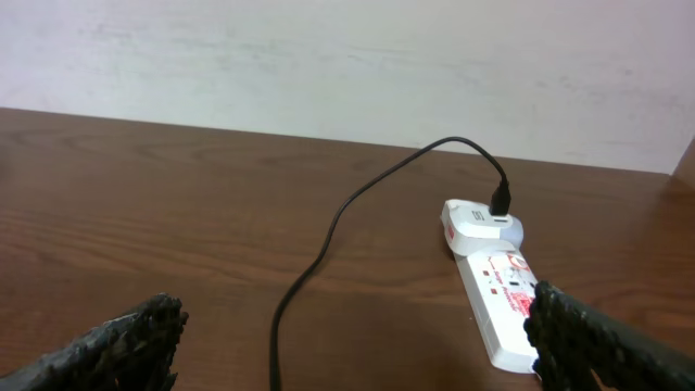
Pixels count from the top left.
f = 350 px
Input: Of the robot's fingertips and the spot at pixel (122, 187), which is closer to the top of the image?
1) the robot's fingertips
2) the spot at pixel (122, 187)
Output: 2) the spot at pixel (122, 187)
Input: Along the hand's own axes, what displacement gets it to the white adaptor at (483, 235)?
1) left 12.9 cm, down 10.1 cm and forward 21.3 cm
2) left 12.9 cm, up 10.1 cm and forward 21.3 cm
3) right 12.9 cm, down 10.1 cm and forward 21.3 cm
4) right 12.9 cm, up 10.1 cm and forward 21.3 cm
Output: 3) right 12.9 cm, down 10.1 cm and forward 21.3 cm
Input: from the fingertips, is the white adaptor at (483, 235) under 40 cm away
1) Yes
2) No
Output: 1) Yes
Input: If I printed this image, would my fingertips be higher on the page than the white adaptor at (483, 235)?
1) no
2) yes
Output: 1) no
